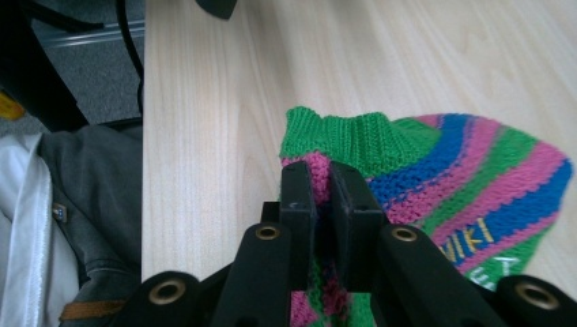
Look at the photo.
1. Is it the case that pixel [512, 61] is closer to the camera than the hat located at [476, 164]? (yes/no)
No
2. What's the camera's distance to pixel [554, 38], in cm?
22.2 cm
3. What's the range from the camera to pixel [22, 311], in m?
0.198 m
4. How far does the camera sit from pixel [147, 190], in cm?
17.9 cm
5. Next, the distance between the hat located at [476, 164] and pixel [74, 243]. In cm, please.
30.2 cm
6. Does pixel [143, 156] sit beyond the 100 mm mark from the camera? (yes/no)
Yes
